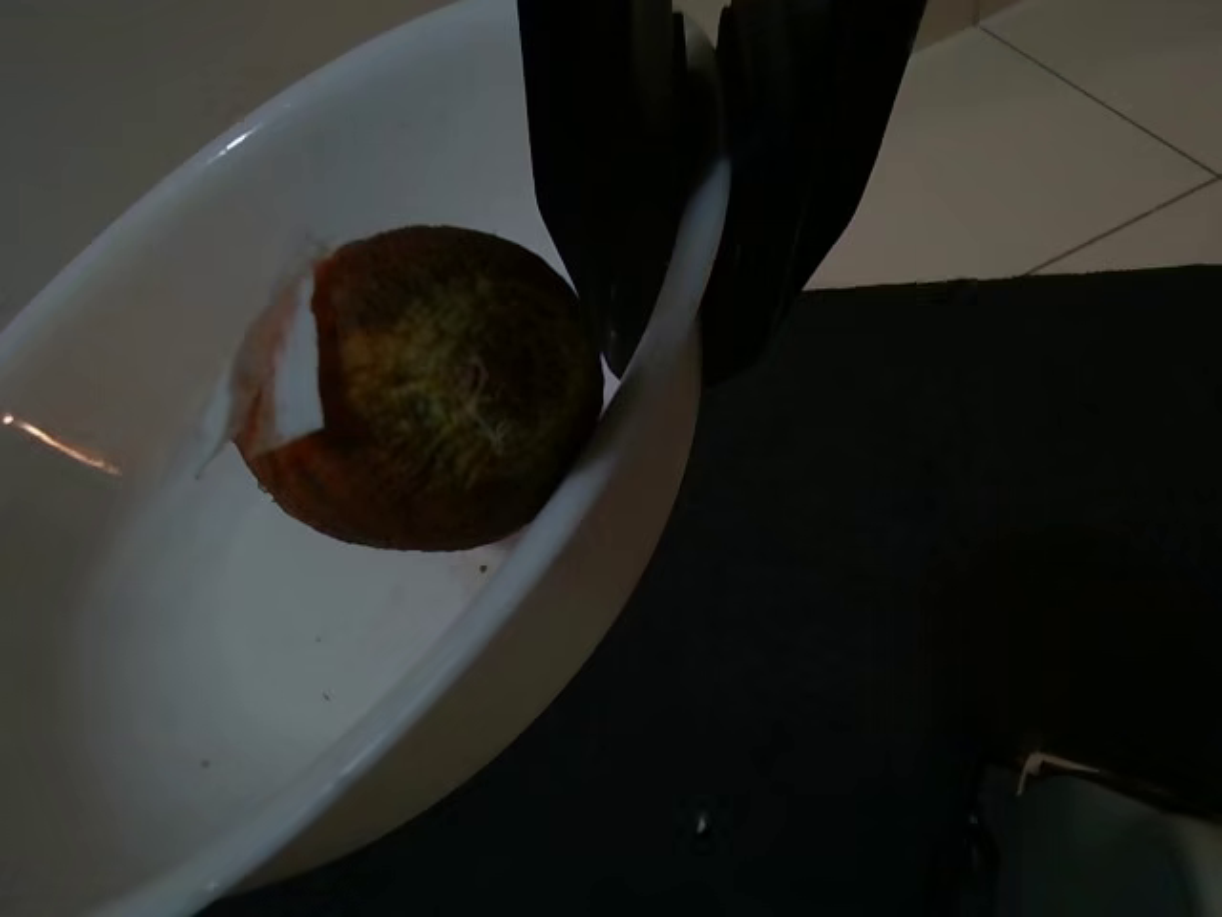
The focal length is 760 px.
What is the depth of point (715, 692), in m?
0.462
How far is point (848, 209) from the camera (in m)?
0.074
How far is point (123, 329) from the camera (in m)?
0.173
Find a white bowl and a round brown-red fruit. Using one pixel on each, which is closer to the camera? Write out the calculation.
White bowl: pixel (231, 648), depth: about 14.4 cm
Round brown-red fruit: pixel (432, 392), depth: about 6.9 cm
Comparison: 6.9 < 14.4
Closer: round brown-red fruit
